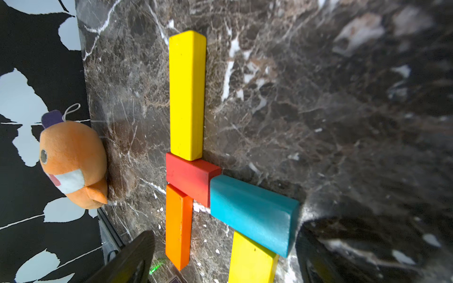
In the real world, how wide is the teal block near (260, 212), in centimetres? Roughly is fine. 3 cm
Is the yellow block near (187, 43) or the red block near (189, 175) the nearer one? the yellow block
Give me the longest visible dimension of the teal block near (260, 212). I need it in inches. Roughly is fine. 2 in
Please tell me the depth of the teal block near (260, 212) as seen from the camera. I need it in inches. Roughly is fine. 4 in
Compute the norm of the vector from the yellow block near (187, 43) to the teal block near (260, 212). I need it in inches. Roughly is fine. 5 in
